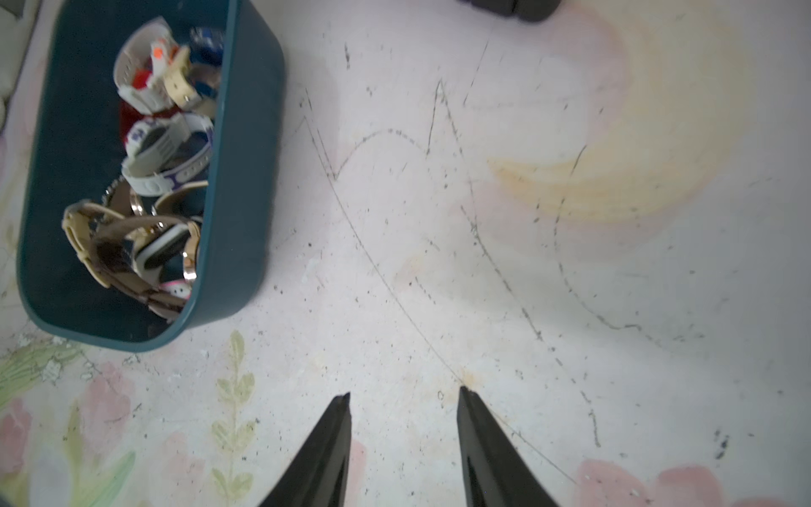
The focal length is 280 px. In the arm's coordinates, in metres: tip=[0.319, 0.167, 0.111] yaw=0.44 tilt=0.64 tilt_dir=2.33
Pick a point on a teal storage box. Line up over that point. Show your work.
Teal storage box: pixel (85, 312)
Spot straight below the gripper: (435, 352)
Error right in the picture: about -0.254 m
Error up in the picture: about 0.019 m
Picture right, in the arm's axes = (cos(yaw), sin(yaw)) = (cos(0.44), sin(0.44)) = (0.905, 0.426)
Picture up, in the arm's axes = (-sin(yaw), cos(yaw)) = (-0.426, 0.905)
Move = error right * picture right + error up * picture up = -0.254 * (0.905, 0.426) + 0.019 * (-0.426, 0.905) = (-0.238, -0.091) m
New position = tip + move = (0.319, 0.167) + (-0.238, -0.091) = (0.081, 0.076) m
Length of the move = sqrt((-0.238)^2 + (-0.091)^2) = 0.255 m
Lined up to begin with (within 0.02 m)? 0.255 >= 0.02, so no
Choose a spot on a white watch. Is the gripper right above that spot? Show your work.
White watch: pixel (142, 164)
Spot straight below the gripper: (435, 352)
Error right in the picture: about -0.182 m
Error up in the picture: about 0.110 m
Picture right, in the arm's axes = (cos(yaw), sin(yaw)) = (cos(0.44), sin(0.44)) = (0.905, 0.426)
Picture up, in the arm's axes = (-sin(yaw), cos(yaw)) = (-0.426, 0.905)
Move = error right * picture right + error up * picture up = -0.182 * (0.905, 0.426) + 0.110 * (-0.426, 0.905) = (-0.212, 0.022) m
New position = tip + move = (0.319, 0.167) + (-0.212, 0.022) = (0.107, 0.189) m
Length of the move = sqrt((-0.212)^2 + 0.022^2) = 0.213 m
Lined up (within 0.02 m)? 0.213 >= 0.02, so no
